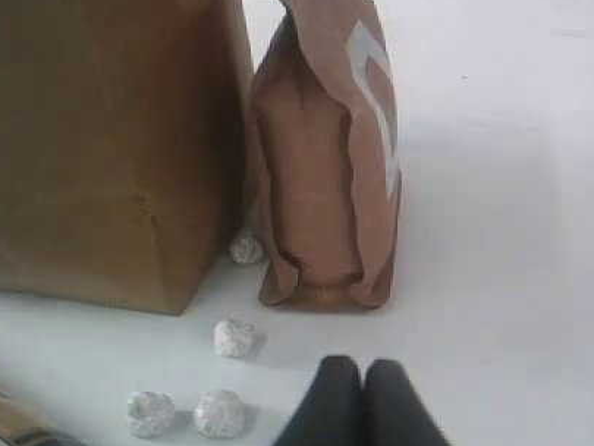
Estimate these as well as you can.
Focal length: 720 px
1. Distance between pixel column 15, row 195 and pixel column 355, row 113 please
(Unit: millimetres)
167mm
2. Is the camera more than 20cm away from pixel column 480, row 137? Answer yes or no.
yes
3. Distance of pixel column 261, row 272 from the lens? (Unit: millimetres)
407mm
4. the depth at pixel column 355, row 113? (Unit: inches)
11.4in
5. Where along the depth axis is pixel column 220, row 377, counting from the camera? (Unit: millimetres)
349mm
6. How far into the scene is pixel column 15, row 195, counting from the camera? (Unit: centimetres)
35.0cm
